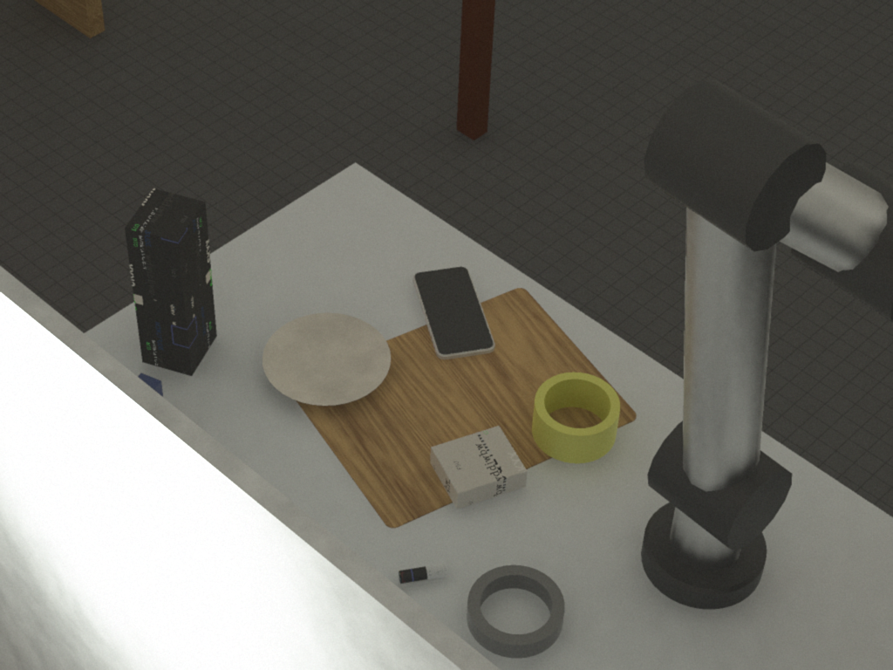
The battery at 422,573 and pixel 211,232 differ in depth, and the closer of them is the battery at 422,573.
The battery at 422,573 lies at a distance from the box at 478,467 of about 0.15 meters.
Along the camera's viewing axis, pixel 183,210 is 1.97 meters out.
Of the phone at 453,313 and pixel 630,320, the one with the larger depth is pixel 630,320.
The image puts the box at 478,467 at a depth of 1.97 meters.
